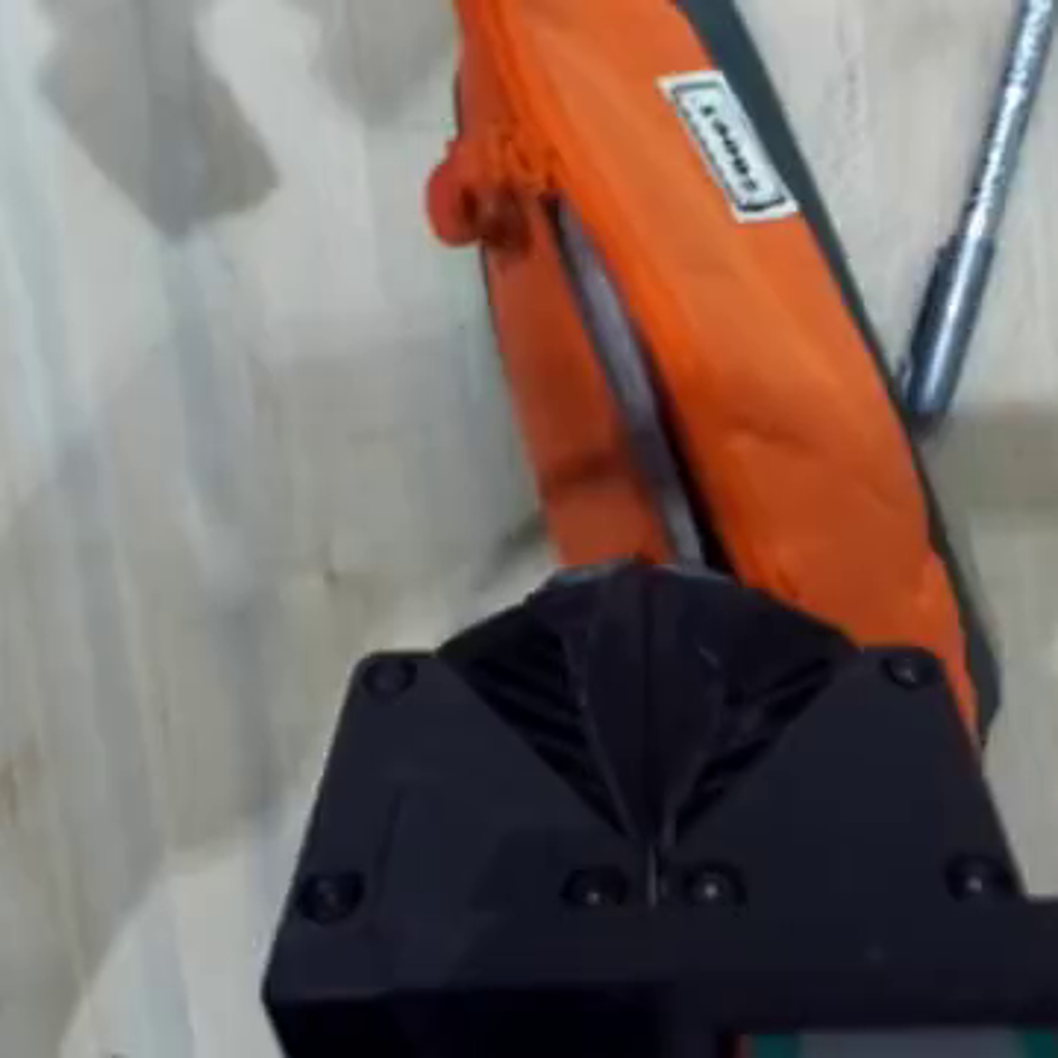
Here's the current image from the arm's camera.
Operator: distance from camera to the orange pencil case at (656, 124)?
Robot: 216 millimeters
